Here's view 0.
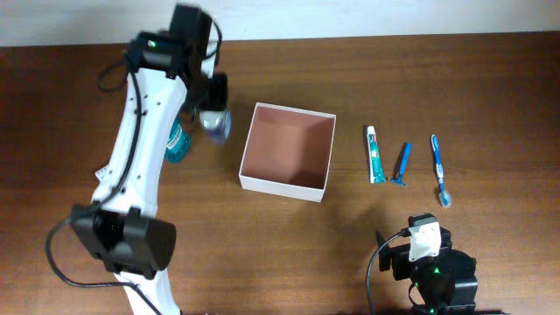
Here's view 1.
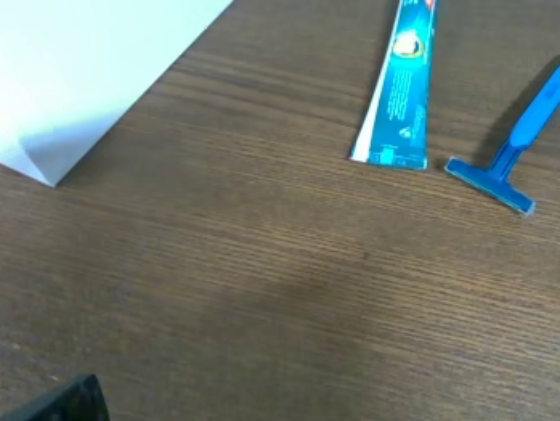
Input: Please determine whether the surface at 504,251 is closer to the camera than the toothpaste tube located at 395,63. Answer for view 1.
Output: yes
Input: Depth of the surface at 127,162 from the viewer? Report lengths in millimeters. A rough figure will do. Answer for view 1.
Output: 251
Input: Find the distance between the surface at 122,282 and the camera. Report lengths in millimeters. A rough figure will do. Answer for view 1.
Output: 218
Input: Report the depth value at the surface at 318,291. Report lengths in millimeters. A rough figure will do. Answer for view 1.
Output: 208
